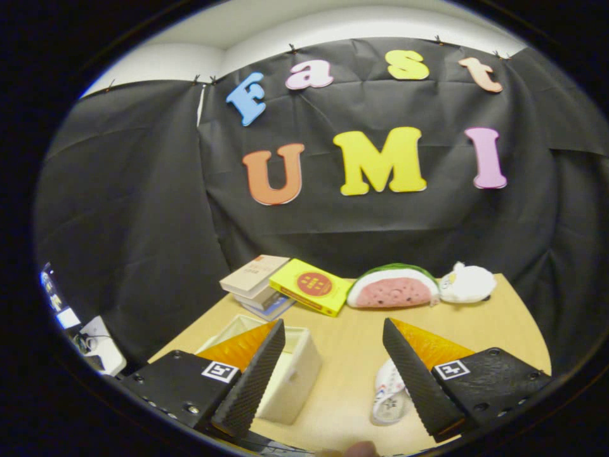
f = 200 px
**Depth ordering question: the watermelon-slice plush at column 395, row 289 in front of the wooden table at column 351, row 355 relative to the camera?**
No

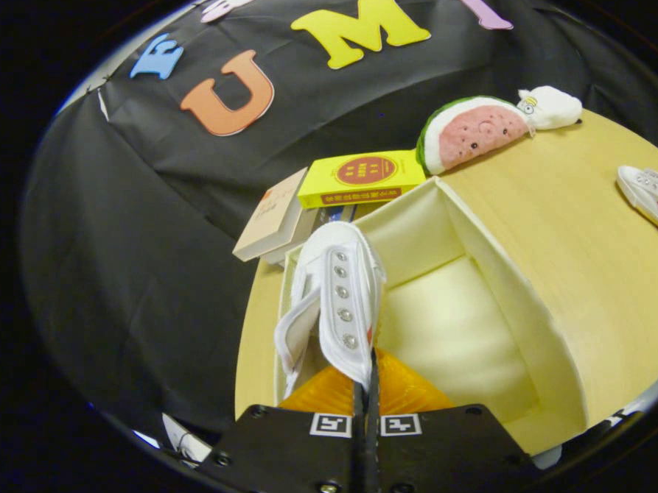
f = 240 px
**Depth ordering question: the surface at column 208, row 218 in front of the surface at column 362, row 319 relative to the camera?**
No

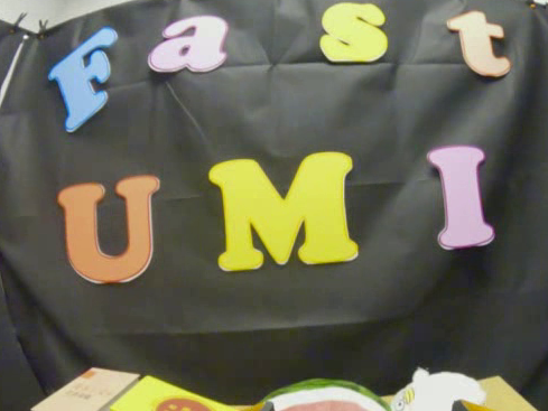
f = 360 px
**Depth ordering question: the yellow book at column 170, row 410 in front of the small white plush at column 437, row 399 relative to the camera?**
No

